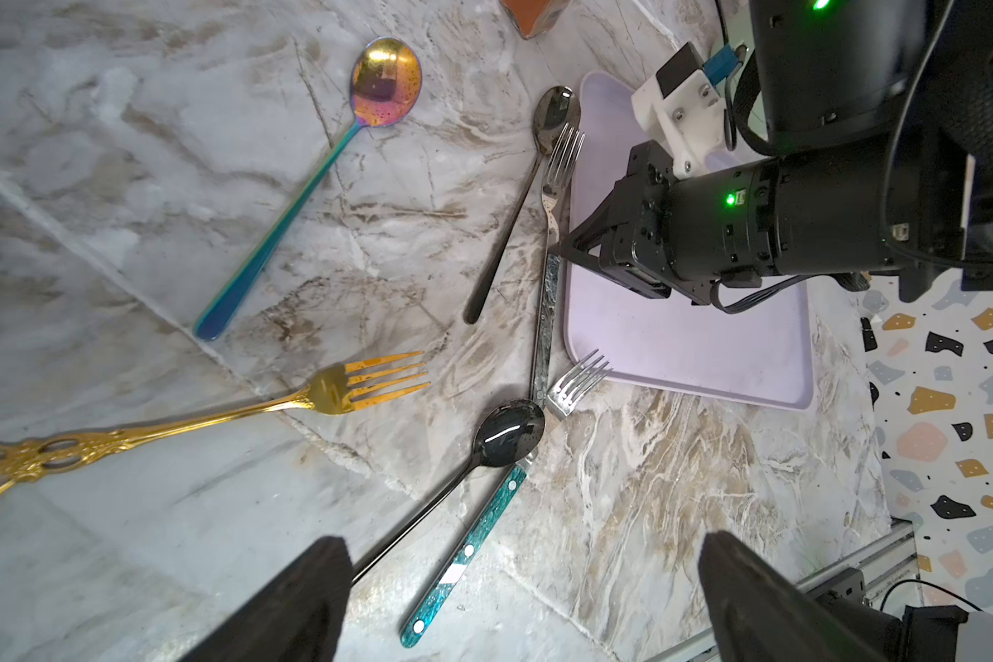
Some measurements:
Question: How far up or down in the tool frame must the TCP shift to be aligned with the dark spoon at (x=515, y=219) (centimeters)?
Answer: Up 3.4 centimeters.

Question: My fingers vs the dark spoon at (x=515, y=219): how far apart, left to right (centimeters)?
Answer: Left 1.0 centimeters.

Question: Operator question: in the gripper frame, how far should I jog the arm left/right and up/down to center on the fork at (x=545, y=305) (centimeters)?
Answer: Right 1.4 centimeters; down 2.3 centimeters.

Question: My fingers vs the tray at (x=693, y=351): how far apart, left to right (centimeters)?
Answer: Right 16.9 centimeters.

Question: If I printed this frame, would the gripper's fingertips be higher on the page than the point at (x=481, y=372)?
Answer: No.

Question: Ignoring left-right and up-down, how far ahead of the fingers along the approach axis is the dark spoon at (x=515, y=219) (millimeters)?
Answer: 240 millimeters.

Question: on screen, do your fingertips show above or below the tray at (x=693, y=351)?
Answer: Below.

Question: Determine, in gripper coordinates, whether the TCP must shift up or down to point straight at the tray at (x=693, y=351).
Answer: Down.

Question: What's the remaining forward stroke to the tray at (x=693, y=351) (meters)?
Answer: 0.275 meters.

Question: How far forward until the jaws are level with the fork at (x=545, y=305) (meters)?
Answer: 0.214 meters.

